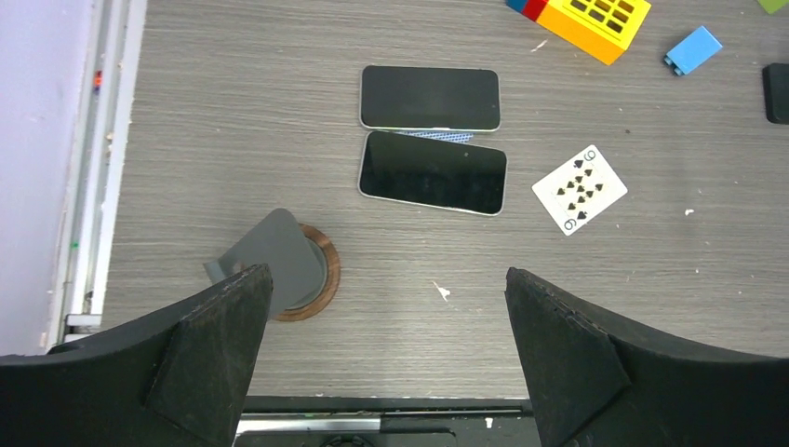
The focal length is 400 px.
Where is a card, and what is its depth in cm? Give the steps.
Location: (581, 188)
Opposite edges: (562, 166), (597, 214)
Size in pixels = sqrt((597 - 562)**2 + (214 - 166)**2) = 59 px
Actual size ~ 6.2 cm
Distance from the camera = focal length * actual size / size in pixels = 400 * 6.2 / 59 = 42.0 cm
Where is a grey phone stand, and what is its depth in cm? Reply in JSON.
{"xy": [283, 244], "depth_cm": 30.3}
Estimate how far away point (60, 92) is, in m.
0.415
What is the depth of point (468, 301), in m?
0.395
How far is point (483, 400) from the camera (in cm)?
38.1
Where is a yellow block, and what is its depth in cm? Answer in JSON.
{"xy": [598, 23], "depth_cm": 41.7}
